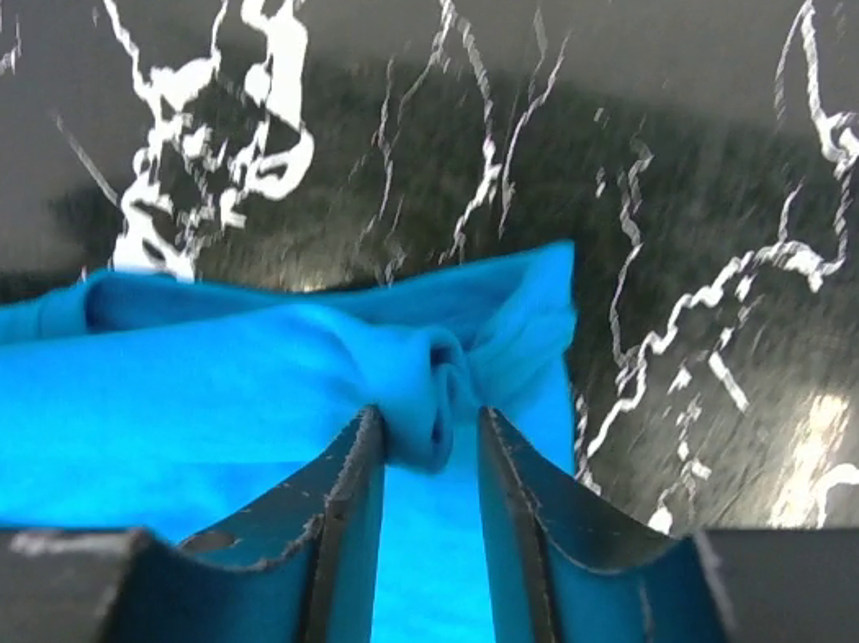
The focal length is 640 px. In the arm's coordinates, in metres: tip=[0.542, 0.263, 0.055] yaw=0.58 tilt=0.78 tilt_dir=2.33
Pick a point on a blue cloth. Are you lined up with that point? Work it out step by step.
Blue cloth: at (120, 400)
Spot straight below the gripper: (429, 420)
Gap right in the image ≈ -0.082 m
Gap up in the image ≈ 0.002 m
Image right, in the arm's axes = (cos(yaw), sin(yaw)) = (cos(0.58), sin(0.58)) = (0.836, 0.548)
Image up, in the arm's axes = (-sin(yaw), cos(yaw)) = (-0.548, 0.836)
Move = gap right × image right + gap up × image up = -0.082 × (0.836, 0.548) + 0.002 × (-0.548, 0.836) = (-0.070, -0.043) m
New position = tip + move = (0.542, 0.263) + (-0.070, -0.043) = (0.472, 0.220) m
Distance to move = √((-0.070)² + (-0.043)²) = 0.082 m
Lined up (within 0.02 m)? 0.082 ≥ 0.02, so no
